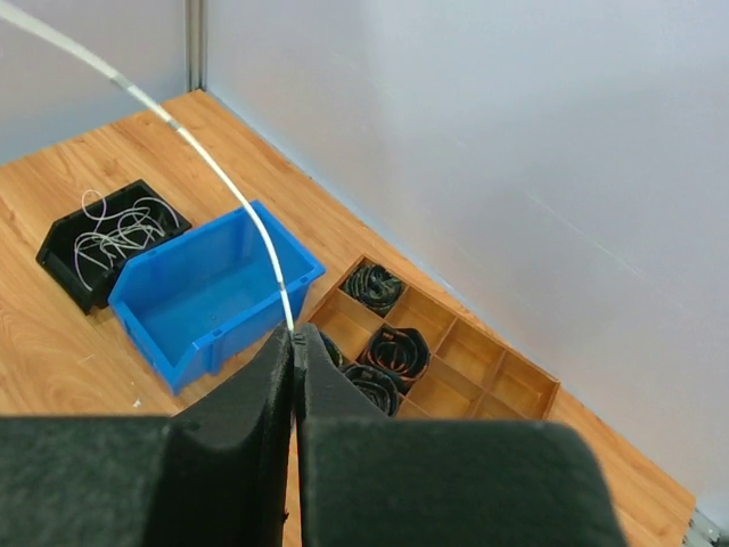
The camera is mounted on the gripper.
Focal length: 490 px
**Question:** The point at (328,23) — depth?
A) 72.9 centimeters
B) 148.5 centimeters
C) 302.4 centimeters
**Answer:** A

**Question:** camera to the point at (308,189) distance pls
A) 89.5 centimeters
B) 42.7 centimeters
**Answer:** A

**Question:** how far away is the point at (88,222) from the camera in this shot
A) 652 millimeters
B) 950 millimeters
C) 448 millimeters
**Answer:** A

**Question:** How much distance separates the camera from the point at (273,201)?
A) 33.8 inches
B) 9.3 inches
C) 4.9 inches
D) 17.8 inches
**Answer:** A

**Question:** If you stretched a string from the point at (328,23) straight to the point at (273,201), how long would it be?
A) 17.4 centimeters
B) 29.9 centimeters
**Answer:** B

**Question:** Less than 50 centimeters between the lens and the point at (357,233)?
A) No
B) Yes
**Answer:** A

